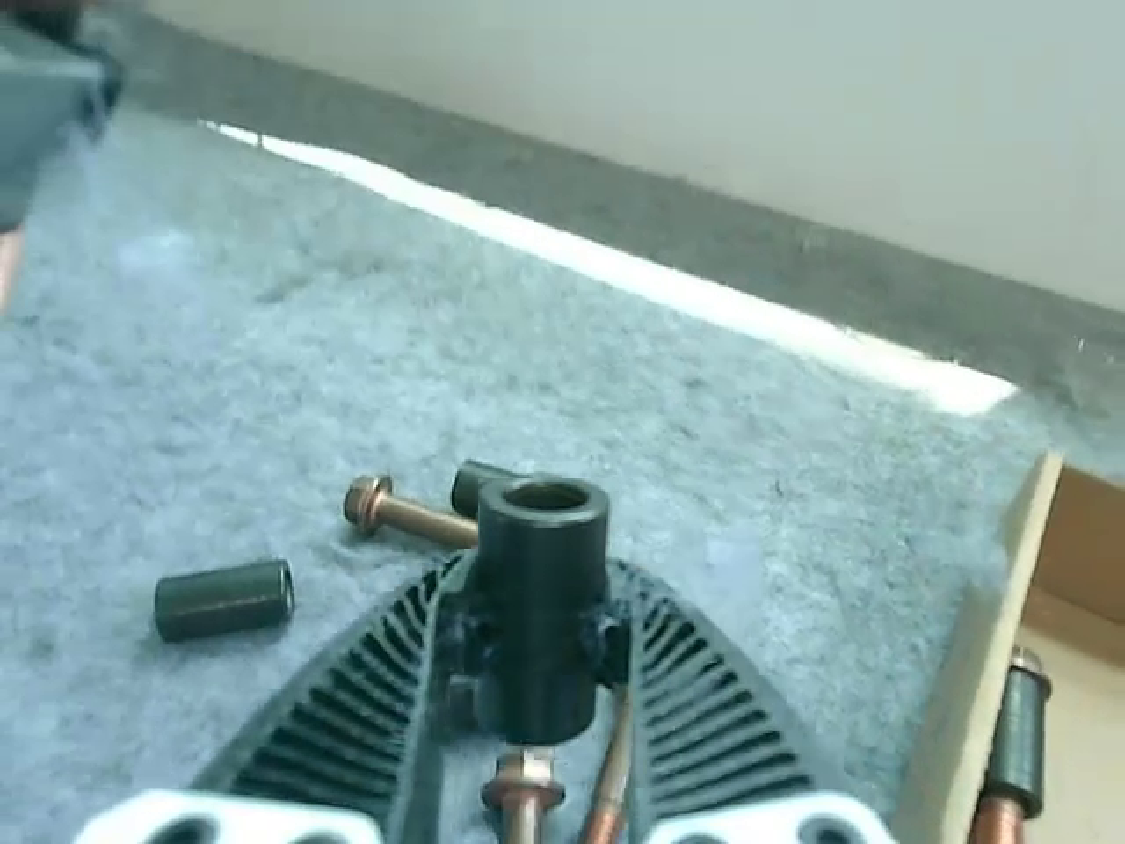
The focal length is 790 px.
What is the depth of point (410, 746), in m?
0.08
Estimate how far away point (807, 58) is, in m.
0.41
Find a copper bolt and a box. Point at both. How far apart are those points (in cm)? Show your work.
Copper bolt: at (524, 792), depth: about 19.1 cm
Box: at (1060, 607), depth: about 25.9 cm
Difference across the image: about 17.2 cm
Depth difference = 25.9 - 19.1 = 6.8 cm
Total distance = sqrt(difference across the image^2 + depth difference^2) = sqrt(17.2^2 + 6.8^2) = 18.5 cm
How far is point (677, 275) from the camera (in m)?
0.40
